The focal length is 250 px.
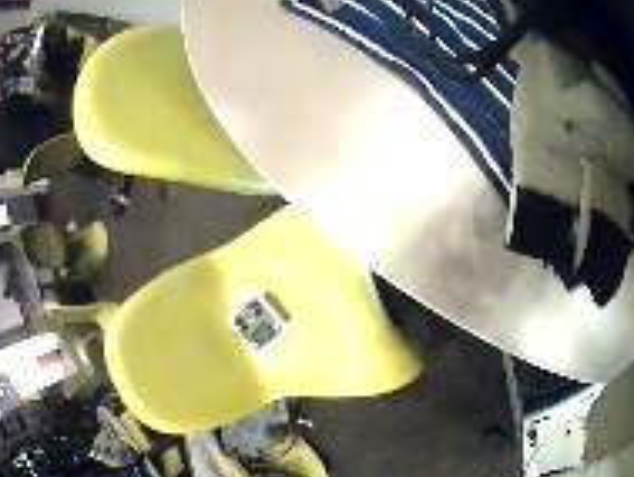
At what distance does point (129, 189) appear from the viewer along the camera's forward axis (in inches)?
66.27

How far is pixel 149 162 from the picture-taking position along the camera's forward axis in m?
0.361

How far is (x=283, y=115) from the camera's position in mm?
261

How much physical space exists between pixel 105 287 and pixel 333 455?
276.0 centimetres

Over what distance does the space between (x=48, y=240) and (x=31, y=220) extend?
3570 millimetres

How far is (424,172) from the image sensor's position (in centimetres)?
21.4

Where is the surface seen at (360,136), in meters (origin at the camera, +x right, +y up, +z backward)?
(0.041, 0.092, -0.233)

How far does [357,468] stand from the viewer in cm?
101.5

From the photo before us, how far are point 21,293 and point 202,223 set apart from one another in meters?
5.178

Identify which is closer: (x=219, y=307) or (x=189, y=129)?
(x=189, y=129)

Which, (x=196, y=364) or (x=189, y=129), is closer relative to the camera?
(x=189, y=129)

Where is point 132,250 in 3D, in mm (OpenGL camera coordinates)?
(-1520, -10, -1767)

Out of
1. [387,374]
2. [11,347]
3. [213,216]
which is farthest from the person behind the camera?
[11,347]

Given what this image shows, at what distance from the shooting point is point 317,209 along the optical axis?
25.4 centimetres

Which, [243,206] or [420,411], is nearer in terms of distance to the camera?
[420,411]

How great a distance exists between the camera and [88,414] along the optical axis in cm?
164.6

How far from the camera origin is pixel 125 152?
341 millimetres

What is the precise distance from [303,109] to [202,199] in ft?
4.278

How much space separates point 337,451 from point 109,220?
2680 millimetres

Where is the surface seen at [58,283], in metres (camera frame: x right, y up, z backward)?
(-2.970, -0.301, -1.923)

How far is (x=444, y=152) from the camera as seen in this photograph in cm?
20.6

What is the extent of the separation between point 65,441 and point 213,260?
3.594m

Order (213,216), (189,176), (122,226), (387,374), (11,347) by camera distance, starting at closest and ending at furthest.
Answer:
(189,176) → (387,374) → (213,216) → (122,226) → (11,347)
